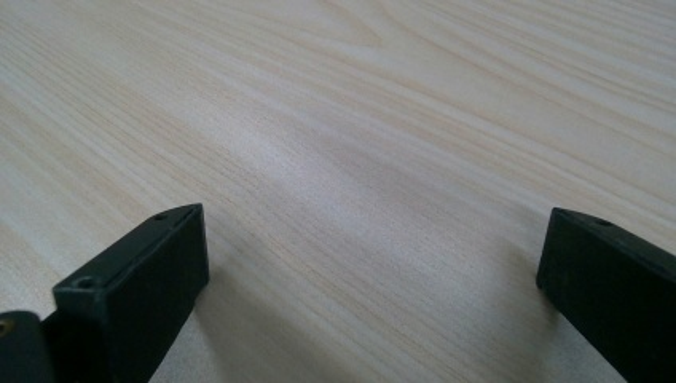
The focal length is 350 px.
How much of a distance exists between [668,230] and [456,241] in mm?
65

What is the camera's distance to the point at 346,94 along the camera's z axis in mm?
129

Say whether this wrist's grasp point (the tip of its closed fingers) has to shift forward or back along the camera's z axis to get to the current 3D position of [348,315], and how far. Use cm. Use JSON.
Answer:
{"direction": "back", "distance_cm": 1.8}

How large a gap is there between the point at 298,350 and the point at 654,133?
14.0cm

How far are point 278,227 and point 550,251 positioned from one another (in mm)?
73

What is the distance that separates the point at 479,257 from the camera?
0.333ft

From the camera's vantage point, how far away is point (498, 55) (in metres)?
0.14

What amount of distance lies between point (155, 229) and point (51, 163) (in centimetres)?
8.1

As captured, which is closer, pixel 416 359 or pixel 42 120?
pixel 416 359

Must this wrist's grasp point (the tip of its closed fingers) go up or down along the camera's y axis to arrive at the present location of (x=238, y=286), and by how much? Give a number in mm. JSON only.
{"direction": "down", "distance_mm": 20}

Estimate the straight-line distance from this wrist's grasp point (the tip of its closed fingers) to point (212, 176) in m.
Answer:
0.05

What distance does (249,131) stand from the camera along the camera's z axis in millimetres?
122

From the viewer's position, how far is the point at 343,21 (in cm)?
14.7

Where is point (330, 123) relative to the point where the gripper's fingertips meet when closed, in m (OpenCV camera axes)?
(-0.011, -0.030, 0.011)

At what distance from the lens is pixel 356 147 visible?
0.12 m

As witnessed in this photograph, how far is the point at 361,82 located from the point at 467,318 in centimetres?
8.9

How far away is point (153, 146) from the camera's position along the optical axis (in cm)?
11.9

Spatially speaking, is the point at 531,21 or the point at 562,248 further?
the point at 531,21

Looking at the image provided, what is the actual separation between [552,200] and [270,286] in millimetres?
92

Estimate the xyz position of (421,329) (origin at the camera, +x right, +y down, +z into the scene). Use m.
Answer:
(0.023, 0.037, 0.093)

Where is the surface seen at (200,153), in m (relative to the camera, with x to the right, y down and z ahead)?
(-0.047, -0.013, 0.118)

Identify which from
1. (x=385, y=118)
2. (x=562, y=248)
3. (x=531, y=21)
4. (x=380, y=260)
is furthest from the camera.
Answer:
(x=531, y=21)

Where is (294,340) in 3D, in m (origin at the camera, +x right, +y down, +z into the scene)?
(-0.011, 0.040, 0.092)

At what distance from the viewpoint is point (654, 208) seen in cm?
10.8

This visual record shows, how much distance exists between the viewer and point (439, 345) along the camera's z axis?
0.299 feet

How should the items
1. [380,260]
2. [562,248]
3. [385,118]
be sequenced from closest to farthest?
[562,248]
[380,260]
[385,118]

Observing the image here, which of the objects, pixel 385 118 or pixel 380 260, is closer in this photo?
pixel 380 260
